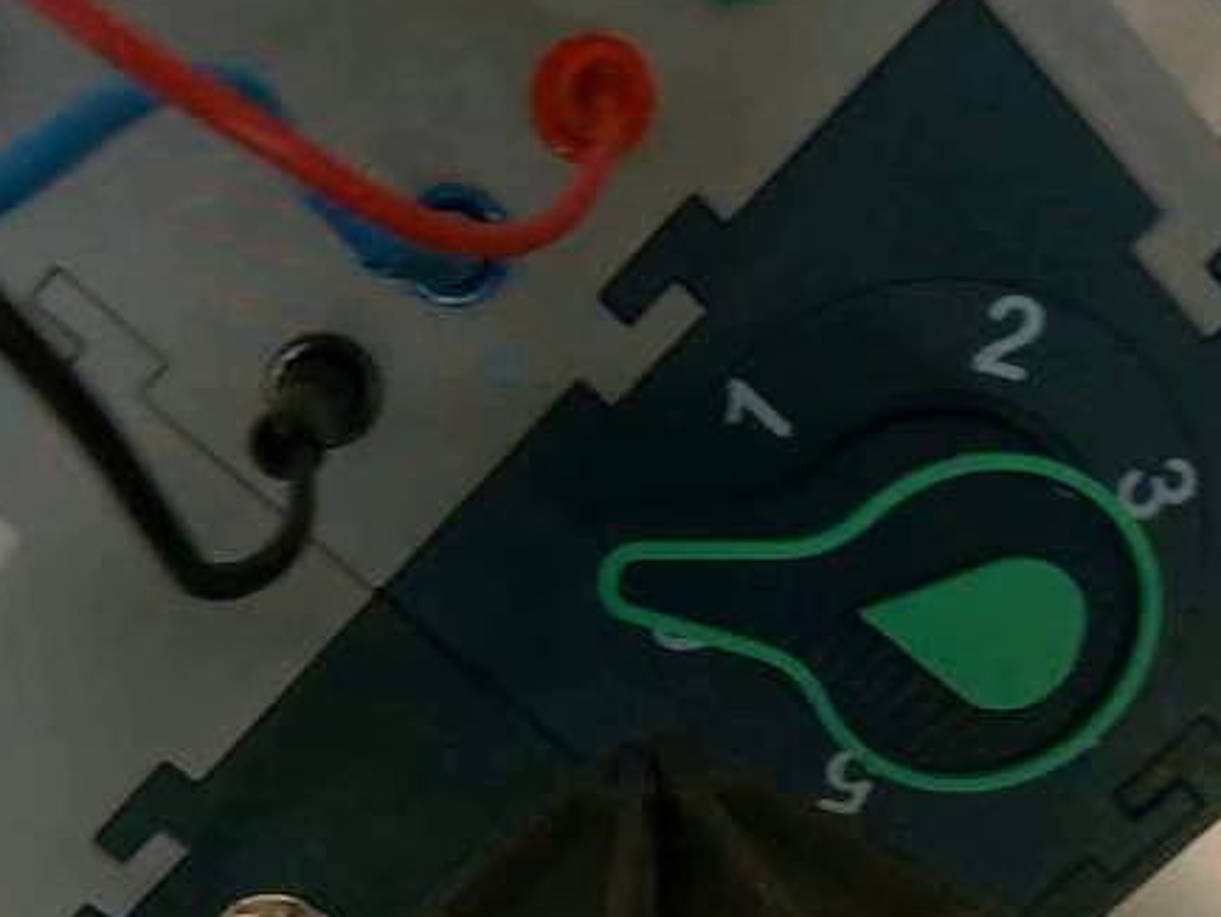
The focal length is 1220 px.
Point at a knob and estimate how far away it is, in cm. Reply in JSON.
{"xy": [957, 631], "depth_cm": 13.8}
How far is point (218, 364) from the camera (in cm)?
14.5
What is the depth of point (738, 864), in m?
0.10
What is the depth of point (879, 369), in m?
0.15
